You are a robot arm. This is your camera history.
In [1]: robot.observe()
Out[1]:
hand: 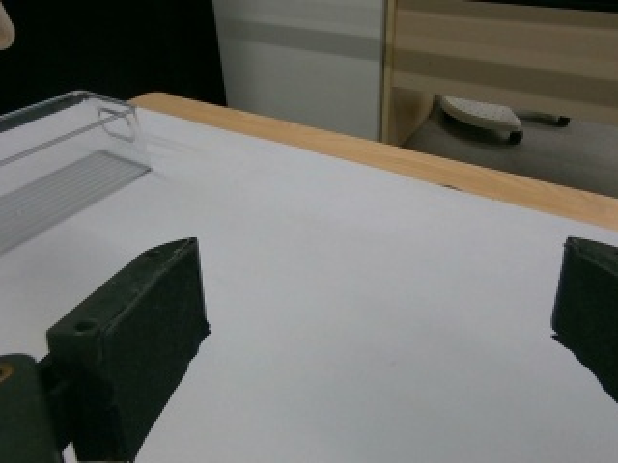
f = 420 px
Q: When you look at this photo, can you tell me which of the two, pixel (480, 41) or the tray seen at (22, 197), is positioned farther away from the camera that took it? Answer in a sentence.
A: Checking pixel (480, 41) against the tray seen at (22, 197), the farther from the camera turns out to be pixel (480, 41).
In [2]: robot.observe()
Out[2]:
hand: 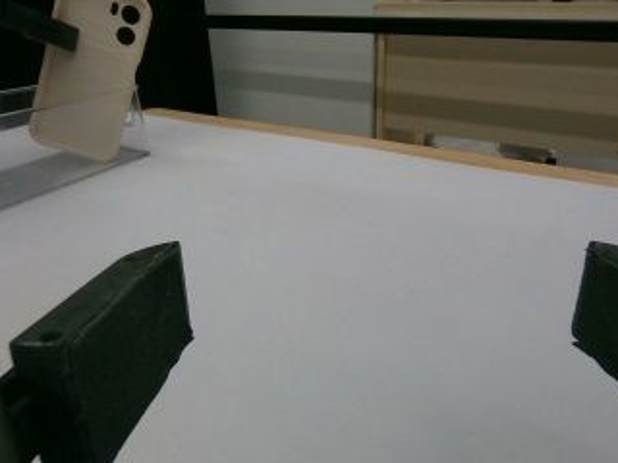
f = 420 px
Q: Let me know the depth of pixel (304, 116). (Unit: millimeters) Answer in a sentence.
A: Looking through the camera, pixel (304, 116) is about 1688 millimeters away.
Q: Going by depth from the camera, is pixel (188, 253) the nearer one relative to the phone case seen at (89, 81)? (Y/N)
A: Y
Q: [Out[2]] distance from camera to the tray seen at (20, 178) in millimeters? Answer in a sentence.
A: The image puts the tray seen at (20, 178) at a depth of 389 millimeters.
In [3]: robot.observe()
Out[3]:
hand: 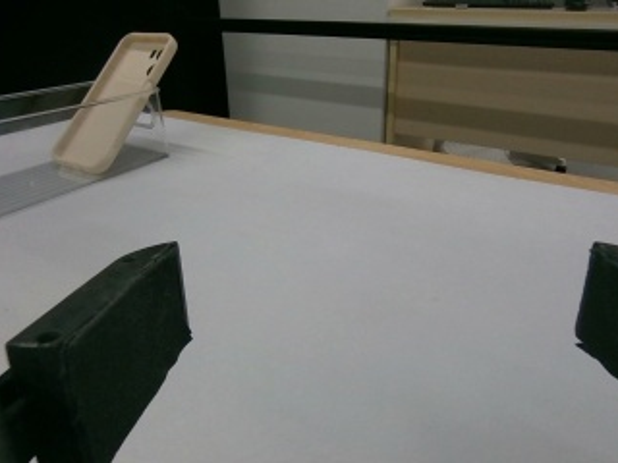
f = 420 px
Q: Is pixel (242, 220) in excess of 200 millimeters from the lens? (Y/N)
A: Y
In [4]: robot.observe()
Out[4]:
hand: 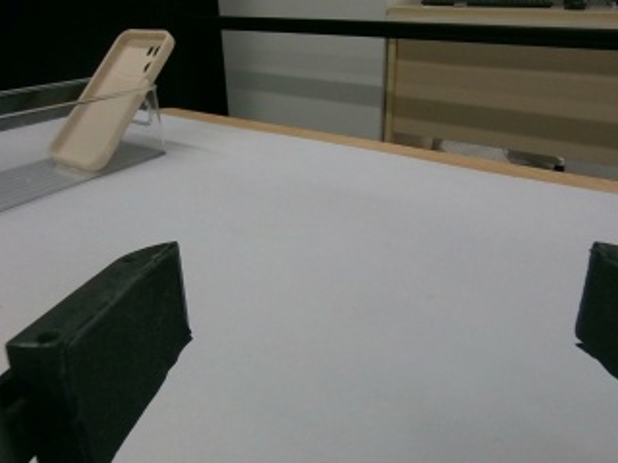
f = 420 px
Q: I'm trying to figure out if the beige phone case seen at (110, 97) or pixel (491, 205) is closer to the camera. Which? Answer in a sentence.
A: Weighing the beige phone case seen at (110, 97) against pixel (491, 205) for camera distance, the nearer is pixel (491, 205).
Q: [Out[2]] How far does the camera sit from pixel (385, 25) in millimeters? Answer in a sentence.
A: Pixel (385, 25) lies at roughly 1089 millimeters from the camera.
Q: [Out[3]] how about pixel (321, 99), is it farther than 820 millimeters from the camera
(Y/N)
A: Y
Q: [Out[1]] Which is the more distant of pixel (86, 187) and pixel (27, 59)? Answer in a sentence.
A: Looking at pixel (86, 187) and pixel (27, 59), the one further back is pixel (27, 59).
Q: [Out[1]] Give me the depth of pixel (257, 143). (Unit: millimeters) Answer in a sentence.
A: Seen from the camera, pixel (257, 143) lies at a depth of 522 millimeters.
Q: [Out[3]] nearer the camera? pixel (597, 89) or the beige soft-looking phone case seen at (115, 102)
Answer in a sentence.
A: Of the beige soft-looking phone case seen at (115, 102) and pixel (597, 89), the one nearer the lens is the beige soft-looking phone case seen at (115, 102).
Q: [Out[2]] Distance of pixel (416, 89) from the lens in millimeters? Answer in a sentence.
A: Measured from the camera, pixel (416, 89) is 1432 millimeters away.
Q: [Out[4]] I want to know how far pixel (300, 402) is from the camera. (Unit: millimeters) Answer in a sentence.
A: The image puts pixel (300, 402) at a depth of 185 millimeters.
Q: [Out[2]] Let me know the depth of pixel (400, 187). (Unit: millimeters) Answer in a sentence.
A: Pixel (400, 187) lies at roughly 370 millimeters from the camera.
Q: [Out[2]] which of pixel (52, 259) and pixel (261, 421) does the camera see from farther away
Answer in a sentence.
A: Depth comparison of pixel (52, 259) and pixel (261, 421): the farther is pixel (52, 259).
